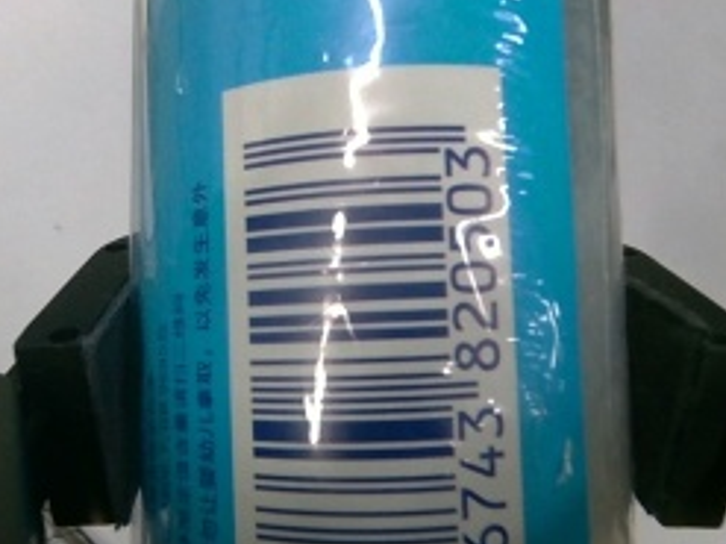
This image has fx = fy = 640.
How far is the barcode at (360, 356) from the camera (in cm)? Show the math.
Actual size ≈ 2.9 cm
Edge pixels: (232, 361), (511, 352)
Size in pixels = sqrt((511 - 232)^2 + (361 - 352)^2) = 279 px
Distance = focal length * actual size / size in pixels = 640 * 2.9 / 279 = 6.7 cm
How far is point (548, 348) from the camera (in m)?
0.067
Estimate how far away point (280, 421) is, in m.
0.066
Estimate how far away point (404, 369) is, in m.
0.064
